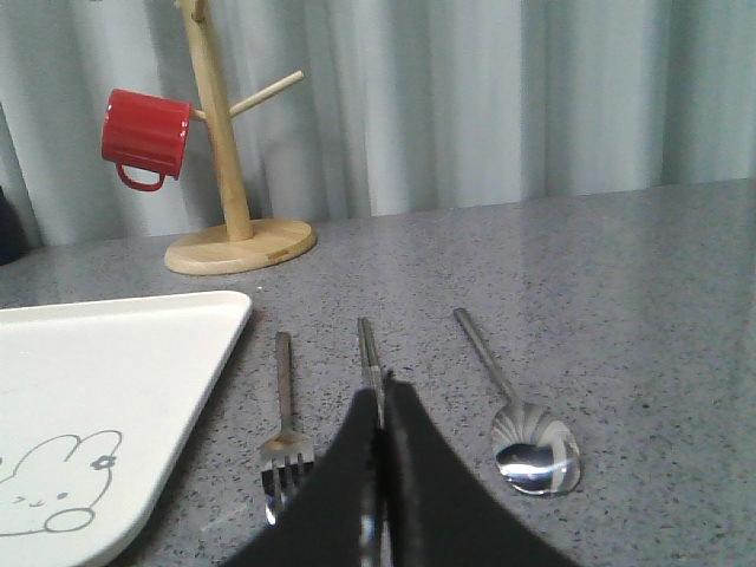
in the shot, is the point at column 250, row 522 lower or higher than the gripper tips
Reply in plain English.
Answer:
In the shot, the point at column 250, row 522 appears lower than the gripper tips.
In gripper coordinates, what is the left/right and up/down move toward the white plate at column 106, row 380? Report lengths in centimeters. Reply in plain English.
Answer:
The alignment correction needed for the white plate at column 106, row 380 in gripper coordinates is 16.9 cm to the left and 12.0 cm down.
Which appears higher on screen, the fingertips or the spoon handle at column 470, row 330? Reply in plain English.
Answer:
In the image, the spoon handle at column 470, row 330 appears higher than the fingertips.
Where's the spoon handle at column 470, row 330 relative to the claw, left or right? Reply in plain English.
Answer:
With the gripper as reference, the spoon handle at column 470, row 330 sits to the right.
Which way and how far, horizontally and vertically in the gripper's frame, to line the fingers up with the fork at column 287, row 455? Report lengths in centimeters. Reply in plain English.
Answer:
The alignment correction needed for the fork at column 287, row 455 in gripper coordinates is 4.2 cm to the left and 9.4 cm down.
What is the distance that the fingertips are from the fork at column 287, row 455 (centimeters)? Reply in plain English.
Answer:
Straight-line range from the fingertips to the fork at column 287, row 455: 15.1 cm.
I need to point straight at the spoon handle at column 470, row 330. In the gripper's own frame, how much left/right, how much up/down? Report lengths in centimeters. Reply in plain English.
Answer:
To line the gripper up with the spoon handle at column 470, row 330 in its own frame, it should move 5.8 cm to the right and 9.9 cm down.
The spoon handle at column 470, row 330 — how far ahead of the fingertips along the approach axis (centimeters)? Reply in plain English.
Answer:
The forward distance from the fingertips along the gripper's axis to the spoon handle at column 470, row 330 is 24.3 cm.
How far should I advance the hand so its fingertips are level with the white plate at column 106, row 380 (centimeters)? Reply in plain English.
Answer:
Along the tool axis, the white plate at column 106, row 380 sits beyond the tool tip by 21.4 cm.
